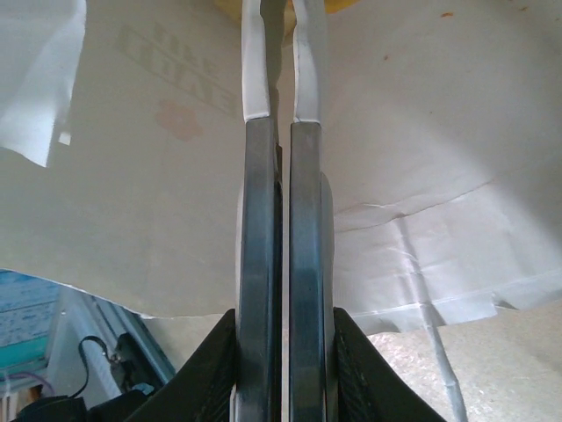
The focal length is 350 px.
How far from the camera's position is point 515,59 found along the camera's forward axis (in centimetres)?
17.9

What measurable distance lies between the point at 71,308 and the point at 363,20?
1.954 feet

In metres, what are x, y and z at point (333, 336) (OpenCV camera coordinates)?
(0.012, 0.028, 0.076)

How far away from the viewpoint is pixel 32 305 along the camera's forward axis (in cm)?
57.8

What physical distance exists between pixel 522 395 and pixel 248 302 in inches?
7.27

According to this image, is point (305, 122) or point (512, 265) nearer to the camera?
point (305, 122)

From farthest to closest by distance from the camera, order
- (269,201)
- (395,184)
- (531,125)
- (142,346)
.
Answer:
(142,346) > (395,184) > (531,125) > (269,201)

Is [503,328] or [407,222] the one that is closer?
[503,328]

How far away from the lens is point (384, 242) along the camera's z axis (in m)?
0.225

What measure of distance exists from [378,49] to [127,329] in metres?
0.432

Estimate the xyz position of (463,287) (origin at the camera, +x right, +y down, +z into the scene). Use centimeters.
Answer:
(10.4, 4.5, 19.5)

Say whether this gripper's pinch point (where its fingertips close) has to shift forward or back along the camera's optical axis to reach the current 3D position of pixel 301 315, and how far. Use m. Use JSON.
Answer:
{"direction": "back", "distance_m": 0.024}

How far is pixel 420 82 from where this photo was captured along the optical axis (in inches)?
8.26

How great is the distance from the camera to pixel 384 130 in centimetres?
22.5

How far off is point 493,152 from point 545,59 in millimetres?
50

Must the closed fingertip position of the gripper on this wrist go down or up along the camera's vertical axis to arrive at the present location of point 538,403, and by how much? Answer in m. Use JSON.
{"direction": "down", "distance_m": 0.066}

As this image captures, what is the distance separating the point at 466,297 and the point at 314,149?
6.40 inches

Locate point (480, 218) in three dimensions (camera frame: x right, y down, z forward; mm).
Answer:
(111, 5, 189)

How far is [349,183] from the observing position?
241mm

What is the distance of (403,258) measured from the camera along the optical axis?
0.713 ft

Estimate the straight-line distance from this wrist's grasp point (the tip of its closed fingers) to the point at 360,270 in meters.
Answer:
0.150

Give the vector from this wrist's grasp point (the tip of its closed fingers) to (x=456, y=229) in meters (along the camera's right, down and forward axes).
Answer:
(0.100, -0.021, 0.102)

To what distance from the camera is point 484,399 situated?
188 millimetres

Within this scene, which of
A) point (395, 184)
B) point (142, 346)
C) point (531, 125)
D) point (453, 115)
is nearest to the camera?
point (531, 125)

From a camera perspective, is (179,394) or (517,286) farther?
(517,286)

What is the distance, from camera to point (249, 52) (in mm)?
88

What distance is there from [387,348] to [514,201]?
117 mm
